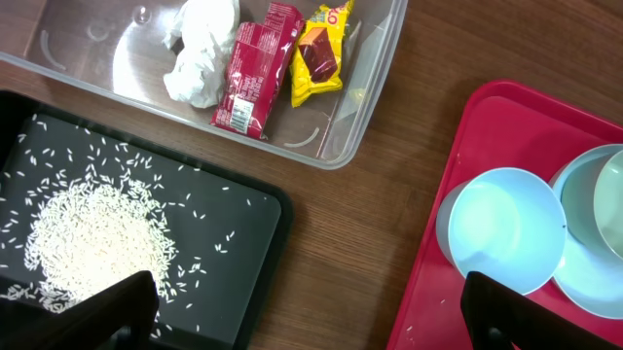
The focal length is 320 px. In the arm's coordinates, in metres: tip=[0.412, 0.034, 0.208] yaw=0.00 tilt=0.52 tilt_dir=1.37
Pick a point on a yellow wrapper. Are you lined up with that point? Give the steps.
Yellow wrapper: pixel (316, 61)
Spot straight below the gripper: (285, 222)
Gap right in the picture ≈ 0.024 m
Gap up in the picture ≈ 0.144 m
Picture right, in the arm's axes = (cos(yaw), sin(yaw)) = (cos(0.00), sin(0.00)) = (1.000, 0.000)
Picture up, in the arm's axes = (-sin(yaw), cos(yaw)) = (0.000, 1.000)
Move = gap right × picture right + gap up × picture up = 0.024 × (1.000, 0.000) + 0.144 × (0.000, 1.000) = (0.024, 0.144) m
New position = tip + move = (0.412, 0.034) + (0.024, 0.144) = (0.436, 0.178) m
Distance to move = √(0.024² + 0.144²) = 0.146 m
Lined up (within 0.02 m)? 0.146 ≥ 0.02, so no
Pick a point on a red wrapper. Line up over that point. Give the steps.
Red wrapper: pixel (265, 45)
Spot straight below the gripper: (285, 222)
Gap right in the picture ≈ -0.021 m
Gap up in the picture ≈ 0.151 m
Picture right, in the arm's axes = (cos(yaw), sin(yaw)) = (cos(0.00), sin(0.00)) = (1.000, 0.000)
Picture up, in the arm's axes = (-sin(yaw), cos(yaw)) = (0.000, 1.000)
Move = gap right × picture right + gap up × picture up = -0.021 × (1.000, 0.000) + 0.151 × (0.000, 1.000) = (-0.021, 0.151) m
New position = tip + move = (0.412, 0.034) + (-0.021, 0.151) = (0.391, 0.185) m
Distance to move = √((-0.021)² + 0.151²) = 0.152 m
Lined up already (within 0.02 m)? 0.152 ≥ 0.02, so no
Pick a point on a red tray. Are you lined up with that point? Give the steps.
Red tray: pixel (524, 131)
Spot straight below the gripper: (285, 222)
Gap right in the picture ≈ 0.259 m
Gap up in the picture ≈ 0.098 m
Picture right, in the arm's axes = (cos(yaw), sin(yaw)) = (cos(0.00), sin(0.00)) = (1.000, 0.000)
Picture up, in the arm's axes = (-sin(yaw), cos(yaw)) = (0.000, 1.000)
Move = gap right × picture right + gap up × picture up = 0.259 × (1.000, 0.000) + 0.098 × (0.000, 1.000) = (0.259, 0.098) m
New position = tip + move = (0.412, 0.034) + (0.259, 0.098) = (0.671, 0.132) m
Distance to move = √(0.259² + 0.098²) = 0.277 m
Lined up (within 0.02 m)? 0.277 ≥ 0.02, so no
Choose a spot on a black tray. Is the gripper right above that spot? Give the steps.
Black tray: pixel (228, 297)
Spot straight below the gripper: (285, 222)
Gap right in the picture ≈ -0.053 m
Gap up in the picture ≈ -0.071 m
Picture right, in the arm's axes = (cos(yaw), sin(yaw)) = (cos(0.00), sin(0.00)) = (1.000, 0.000)
Picture up, in the arm's axes = (-sin(yaw), cos(yaw)) = (0.000, 1.000)
Move = gap right × picture right + gap up × picture up = -0.053 × (1.000, 0.000) + (-0.071) × (0.000, 1.000) = (-0.053, -0.071) m
New position = tip + move = (0.412, 0.034) + (-0.053, -0.071) = (0.359, -0.037) m
Distance to move = √((-0.053)² + (-0.071)²) = 0.089 m
Lined up (within 0.02 m)? 0.089 ≥ 0.02, so no
